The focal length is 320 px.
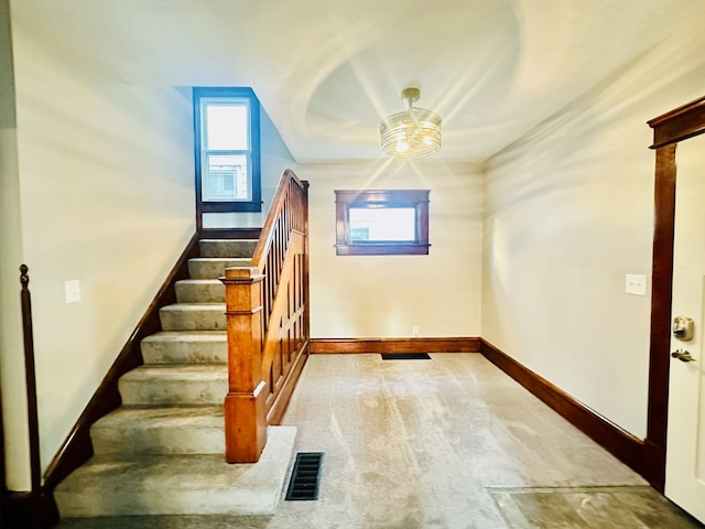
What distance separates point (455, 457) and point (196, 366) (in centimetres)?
197

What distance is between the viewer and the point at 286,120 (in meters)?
2.84

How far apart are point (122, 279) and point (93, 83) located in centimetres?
132

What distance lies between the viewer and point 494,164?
158 inches

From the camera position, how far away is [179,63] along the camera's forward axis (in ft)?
6.55

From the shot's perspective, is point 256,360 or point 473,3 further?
point 256,360

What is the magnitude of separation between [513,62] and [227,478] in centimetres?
300

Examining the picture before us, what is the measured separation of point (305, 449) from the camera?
225 centimetres

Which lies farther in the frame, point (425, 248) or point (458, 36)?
point (425, 248)

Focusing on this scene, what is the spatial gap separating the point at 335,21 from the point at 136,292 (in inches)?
91.9

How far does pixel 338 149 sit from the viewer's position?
3.75 metres

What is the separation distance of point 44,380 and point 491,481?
2.60 m

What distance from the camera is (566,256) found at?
2.69 meters

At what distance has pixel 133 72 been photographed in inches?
83.7

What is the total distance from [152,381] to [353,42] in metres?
2.53

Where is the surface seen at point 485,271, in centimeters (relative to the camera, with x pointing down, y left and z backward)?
(10, -178, -430)

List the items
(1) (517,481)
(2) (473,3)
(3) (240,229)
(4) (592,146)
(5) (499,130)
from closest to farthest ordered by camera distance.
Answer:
(2) (473,3)
(1) (517,481)
(4) (592,146)
(5) (499,130)
(3) (240,229)

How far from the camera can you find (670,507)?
1737 millimetres

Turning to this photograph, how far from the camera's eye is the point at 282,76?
2125mm

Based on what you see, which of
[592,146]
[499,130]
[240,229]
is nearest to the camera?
[592,146]

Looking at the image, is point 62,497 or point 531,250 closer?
point 62,497

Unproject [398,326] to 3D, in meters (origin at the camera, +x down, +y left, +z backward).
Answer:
(0.86, -0.63, -4.43)

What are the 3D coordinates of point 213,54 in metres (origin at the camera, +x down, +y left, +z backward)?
(-1.24, 0.83, -1.90)
